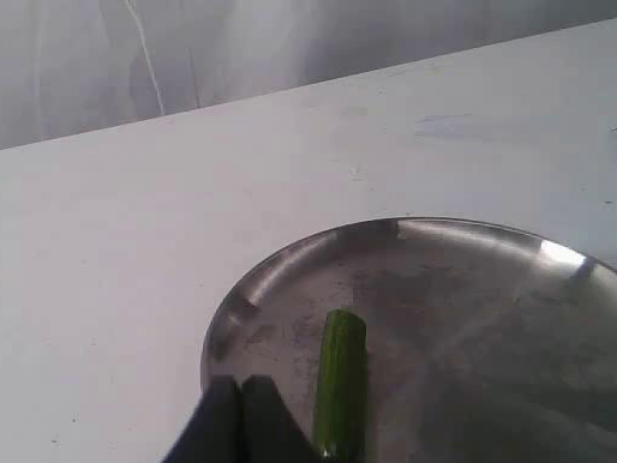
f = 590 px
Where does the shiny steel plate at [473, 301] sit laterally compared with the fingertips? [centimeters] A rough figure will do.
Close to 14 centimeters right.
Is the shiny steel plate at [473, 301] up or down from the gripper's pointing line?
To aim directly at the shiny steel plate at [473, 301], the end effector must shift, in its own frame, down.
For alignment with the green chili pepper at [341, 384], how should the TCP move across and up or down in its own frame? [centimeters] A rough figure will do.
Move the gripper 5 centimeters right and 9 centimeters down.
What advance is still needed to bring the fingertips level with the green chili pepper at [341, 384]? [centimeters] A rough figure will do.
Approx. 15 centimeters.
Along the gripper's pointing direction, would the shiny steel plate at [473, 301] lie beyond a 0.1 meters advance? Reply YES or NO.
YES
